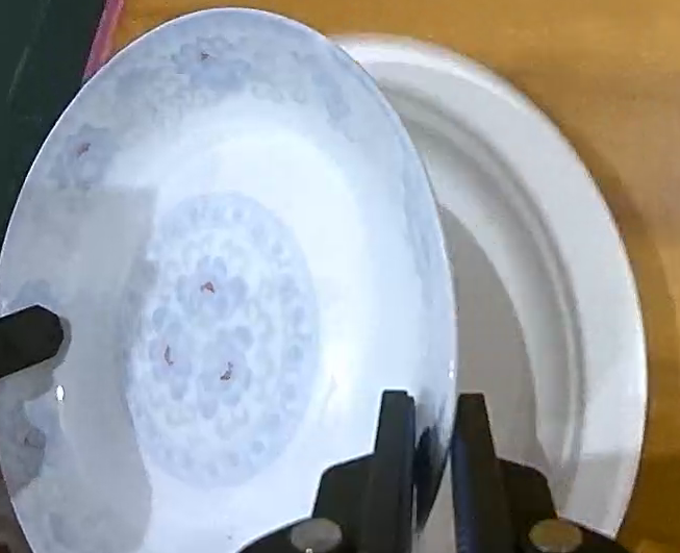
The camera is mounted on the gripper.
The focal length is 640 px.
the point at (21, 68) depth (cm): 52.9
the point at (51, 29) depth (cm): 53.6
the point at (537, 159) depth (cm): 16.1
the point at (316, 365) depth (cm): 16.0
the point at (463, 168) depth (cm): 17.7
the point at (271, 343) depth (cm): 16.8
